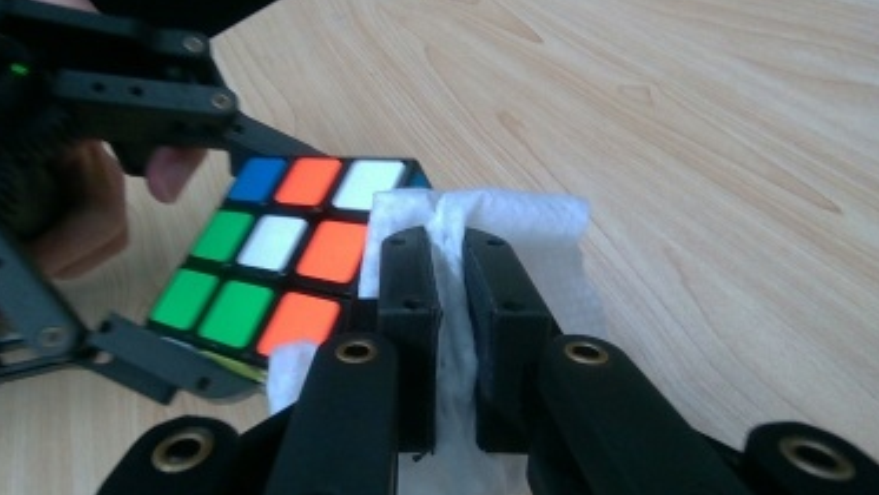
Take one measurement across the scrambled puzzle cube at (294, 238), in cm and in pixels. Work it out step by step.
Actual size ≈ 5.7 cm
Edge pixels: (219, 362), (343, 159)
Size in the image = √((343 − 219)² + (362 − 159)²) = 238 px
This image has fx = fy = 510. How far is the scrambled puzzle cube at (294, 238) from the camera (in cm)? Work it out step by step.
Distance = focal length × actual size / size in the image = 510 × 5.7 / 238 = 12.2 cm
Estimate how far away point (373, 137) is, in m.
0.30
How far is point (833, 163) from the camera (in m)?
0.21
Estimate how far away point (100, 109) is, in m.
0.14
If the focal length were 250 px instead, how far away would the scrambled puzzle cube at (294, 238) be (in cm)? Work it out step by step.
Distance = focal length × actual size / size in the image = 250 × 5.7 / 238 = 6.0 cm
